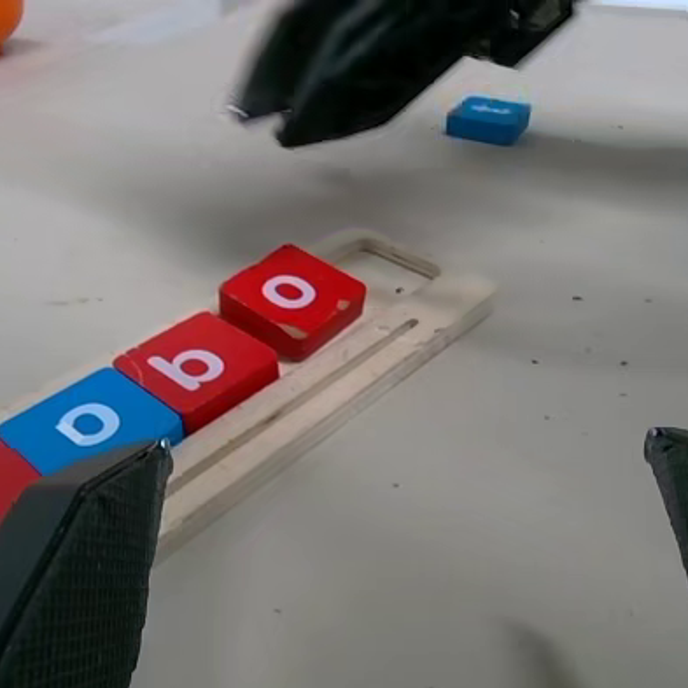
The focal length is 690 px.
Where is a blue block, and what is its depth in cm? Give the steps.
Position in the image: (489, 119)
Endpoints: (448, 113), (527, 126)
Size in the image = √((527 − 448)² + (126 − 113)²) = 80 px
Physical size ≈ 3.7 cm
Distance from the camera = focal length × physical size / size in the image = 690 × 3.7 / 80 = 31.9 cm
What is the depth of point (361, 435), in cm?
17.3
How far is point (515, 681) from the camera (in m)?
0.123
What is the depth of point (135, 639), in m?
0.088
